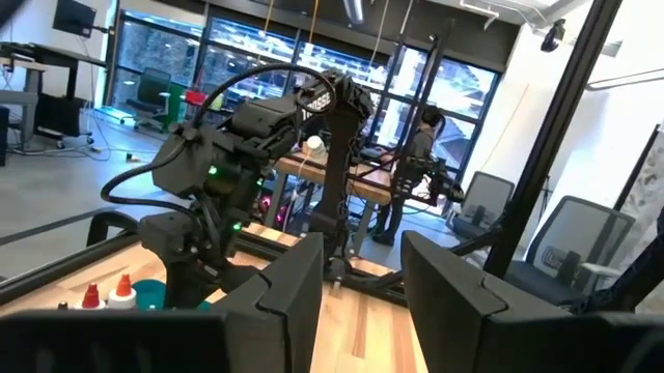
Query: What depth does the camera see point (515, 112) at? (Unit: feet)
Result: 14.7
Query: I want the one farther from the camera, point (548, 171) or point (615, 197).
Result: point (615, 197)
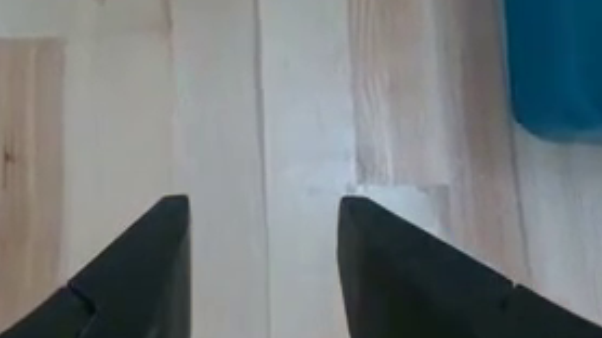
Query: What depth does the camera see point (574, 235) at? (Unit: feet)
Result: 1.2
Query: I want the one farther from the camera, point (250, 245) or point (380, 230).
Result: point (250, 245)
